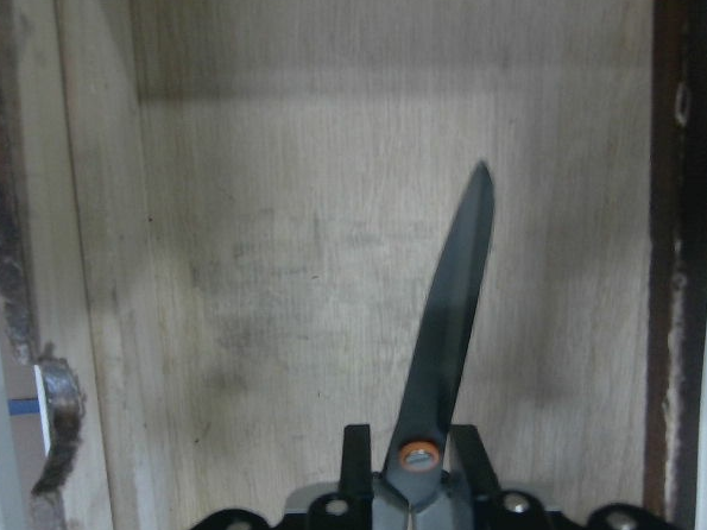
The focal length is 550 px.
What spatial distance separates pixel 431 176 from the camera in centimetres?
21.7

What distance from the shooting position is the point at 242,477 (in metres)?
0.24

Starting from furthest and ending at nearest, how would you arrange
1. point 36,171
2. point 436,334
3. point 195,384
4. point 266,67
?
point 195,384
point 266,67
point 36,171
point 436,334

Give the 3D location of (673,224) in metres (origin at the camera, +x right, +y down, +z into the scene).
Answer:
(0.082, -0.010, 0.138)

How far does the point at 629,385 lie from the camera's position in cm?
23.6

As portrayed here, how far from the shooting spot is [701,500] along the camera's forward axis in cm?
14.6

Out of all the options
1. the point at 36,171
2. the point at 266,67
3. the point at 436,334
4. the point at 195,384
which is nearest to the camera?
the point at 436,334

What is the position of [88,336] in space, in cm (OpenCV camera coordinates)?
(-8.6, 2.3, 18.1)

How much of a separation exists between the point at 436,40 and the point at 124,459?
0.19 m

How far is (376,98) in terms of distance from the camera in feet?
0.69

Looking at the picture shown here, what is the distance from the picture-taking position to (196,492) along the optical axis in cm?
24.2

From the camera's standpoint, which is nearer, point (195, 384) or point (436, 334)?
point (436, 334)

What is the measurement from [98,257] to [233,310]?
6.0 centimetres

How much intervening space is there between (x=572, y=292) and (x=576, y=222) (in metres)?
0.03

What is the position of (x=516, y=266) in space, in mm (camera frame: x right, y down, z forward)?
(67, 1, 225)

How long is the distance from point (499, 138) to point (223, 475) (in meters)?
0.18

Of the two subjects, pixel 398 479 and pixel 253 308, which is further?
pixel 253 308

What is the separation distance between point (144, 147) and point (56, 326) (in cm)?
8.0

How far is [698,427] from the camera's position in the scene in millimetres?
144

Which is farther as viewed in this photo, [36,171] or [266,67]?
[266,67]

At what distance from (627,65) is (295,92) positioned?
130 mm

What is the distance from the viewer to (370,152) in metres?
0.22

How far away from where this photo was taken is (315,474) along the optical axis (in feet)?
0.79
